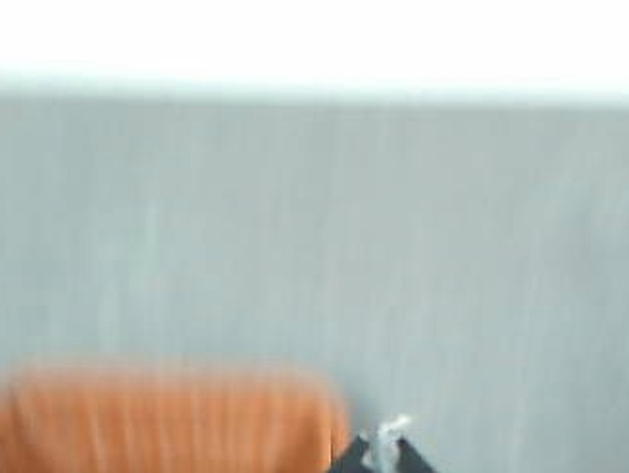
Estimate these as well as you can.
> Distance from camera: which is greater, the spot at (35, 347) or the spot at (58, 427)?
The spot at (35, 347)
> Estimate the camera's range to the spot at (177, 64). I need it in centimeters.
~76.3 cm
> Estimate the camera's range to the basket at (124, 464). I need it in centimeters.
~49.3 cm
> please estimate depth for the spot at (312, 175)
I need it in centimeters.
~69.0 cm
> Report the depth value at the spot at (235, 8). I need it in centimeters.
~71.9 cm
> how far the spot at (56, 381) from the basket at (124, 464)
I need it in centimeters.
~6.2 cm
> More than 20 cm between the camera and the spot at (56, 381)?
Yes
